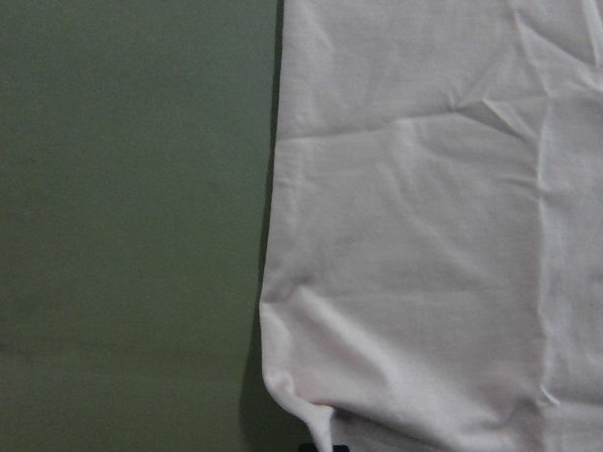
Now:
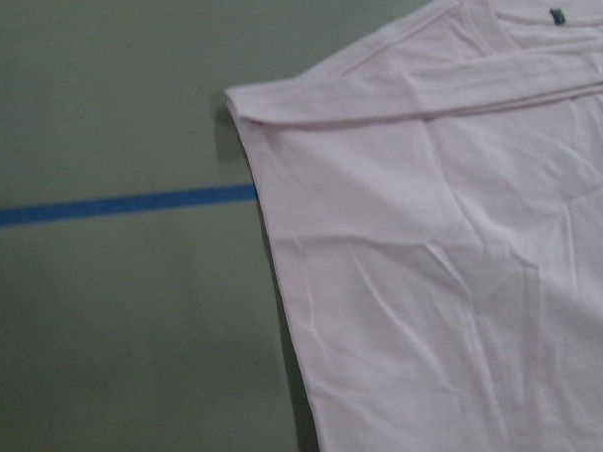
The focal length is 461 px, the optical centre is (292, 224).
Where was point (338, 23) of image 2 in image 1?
out of view
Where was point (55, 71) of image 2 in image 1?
out of view
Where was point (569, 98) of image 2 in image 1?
out of view
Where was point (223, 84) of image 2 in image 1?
out of view
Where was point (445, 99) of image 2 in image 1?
out of view
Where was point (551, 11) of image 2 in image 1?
out of view
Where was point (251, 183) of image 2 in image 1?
out of view
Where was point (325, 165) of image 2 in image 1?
out of view
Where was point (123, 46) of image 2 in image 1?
out of view
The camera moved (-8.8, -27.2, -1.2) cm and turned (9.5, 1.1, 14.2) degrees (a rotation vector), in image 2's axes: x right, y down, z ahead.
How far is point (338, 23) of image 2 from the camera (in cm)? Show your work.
In image 1: out of view, so can't triangulate
Estimated depth ≈ 29.5 cm
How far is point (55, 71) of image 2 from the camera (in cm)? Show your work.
In image 1: out of view, so can't triangulate
Estimated depth ≈ 26.6 cm
